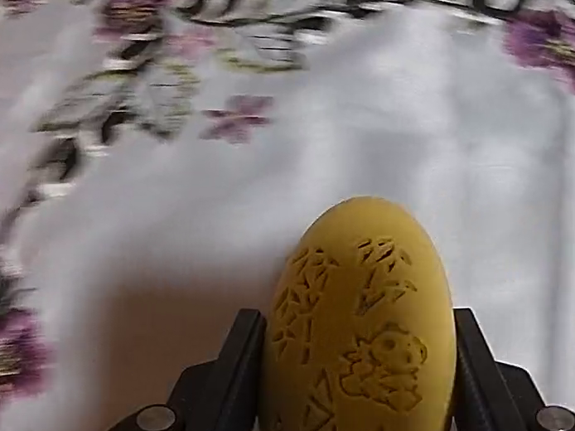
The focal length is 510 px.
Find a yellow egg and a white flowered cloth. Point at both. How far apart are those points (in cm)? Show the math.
Yellow egg: at (361, 366), depth ~ 9.0 cm
White flowered cloth: at (531, 188), depth ~ 17.5 cm
Difference in the image plane ~ 7.0 cm
Depth difference = 17.5 - 9.0 = 8.5 cm
Total distance = sqrt(difference in the image plane**2 + depth difference**2) = sqrt(7.0**2 + 8.5**2) = 11.0 cm
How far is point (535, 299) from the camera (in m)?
0.153
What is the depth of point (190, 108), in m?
0.209
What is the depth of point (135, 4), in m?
0.262
